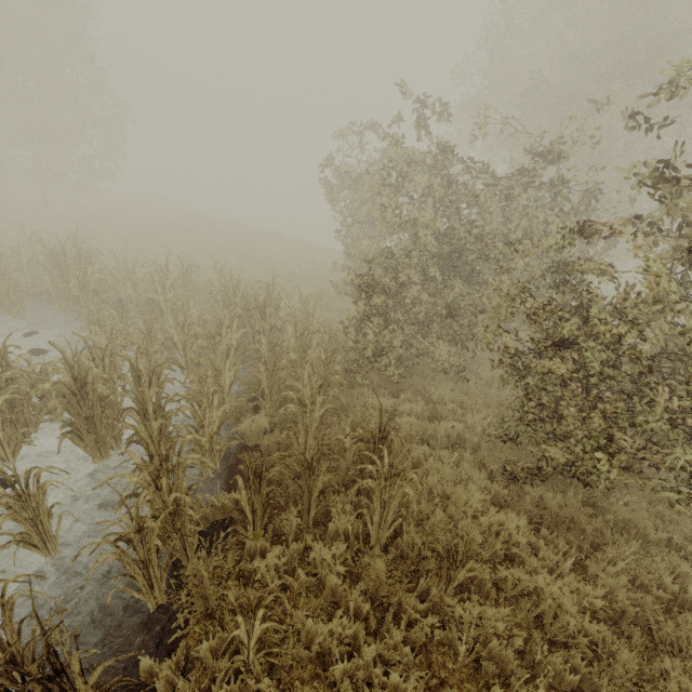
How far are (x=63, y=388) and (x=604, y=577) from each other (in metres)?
7.59

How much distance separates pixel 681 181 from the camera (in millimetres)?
3627

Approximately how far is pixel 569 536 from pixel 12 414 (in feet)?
26.2

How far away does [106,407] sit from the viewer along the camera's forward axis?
541cm

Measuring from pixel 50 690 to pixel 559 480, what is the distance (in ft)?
20.9

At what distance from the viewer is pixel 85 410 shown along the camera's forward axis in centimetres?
510

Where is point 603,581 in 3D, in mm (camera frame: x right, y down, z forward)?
(3168, 2889, 4250)

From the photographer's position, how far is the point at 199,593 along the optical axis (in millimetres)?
3643

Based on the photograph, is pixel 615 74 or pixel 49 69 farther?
pixel 49 69

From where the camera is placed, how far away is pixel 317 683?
3305mm

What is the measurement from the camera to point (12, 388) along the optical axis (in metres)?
5.24

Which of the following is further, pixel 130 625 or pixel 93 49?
pixel 93 49

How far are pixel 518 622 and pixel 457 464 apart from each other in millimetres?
2504

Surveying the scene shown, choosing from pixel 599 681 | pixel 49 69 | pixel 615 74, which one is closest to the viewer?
pixel 599 681

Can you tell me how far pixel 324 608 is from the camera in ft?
12.8

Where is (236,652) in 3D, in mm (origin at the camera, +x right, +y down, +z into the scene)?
(-1093, 3052, 3445)

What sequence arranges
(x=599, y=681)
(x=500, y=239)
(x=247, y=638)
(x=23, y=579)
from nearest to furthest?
(x=247, y=638)
(x=599, y=681)
(x=23, y=579)
(x=500, y=239)

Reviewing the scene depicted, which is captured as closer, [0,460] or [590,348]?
[590,348]

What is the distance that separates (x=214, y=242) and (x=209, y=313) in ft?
42.3

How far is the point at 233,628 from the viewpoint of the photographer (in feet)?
11.0

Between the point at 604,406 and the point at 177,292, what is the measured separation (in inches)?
350
